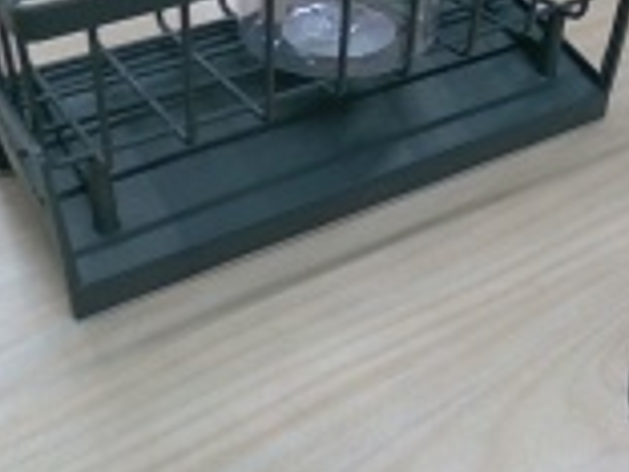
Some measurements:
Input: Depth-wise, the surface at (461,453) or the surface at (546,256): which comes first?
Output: It's the surface at (461,453).
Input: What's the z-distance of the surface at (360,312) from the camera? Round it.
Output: Close to 28 centimeters.
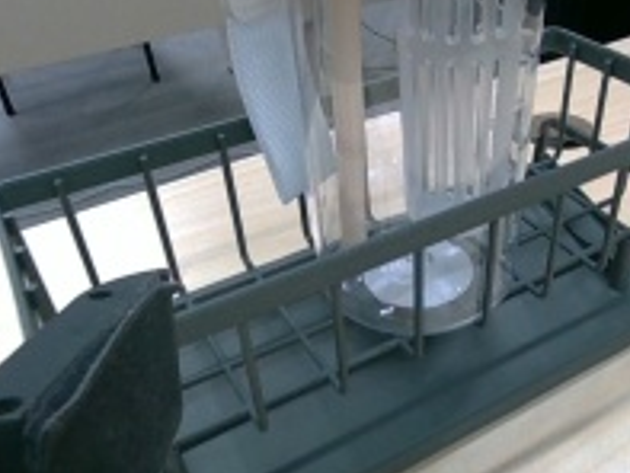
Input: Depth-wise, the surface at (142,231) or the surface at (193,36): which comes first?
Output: It's the surface at (142,231).
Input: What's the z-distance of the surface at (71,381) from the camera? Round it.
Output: Close to 7 centimeters.
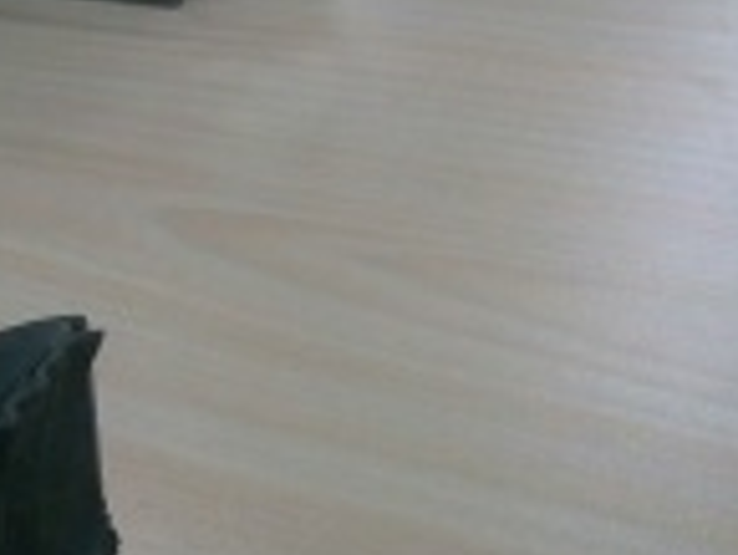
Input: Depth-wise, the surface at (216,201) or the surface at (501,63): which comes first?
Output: It's the surface at (216,201).
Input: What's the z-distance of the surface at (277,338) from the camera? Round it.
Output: Close to 21 centimeters.
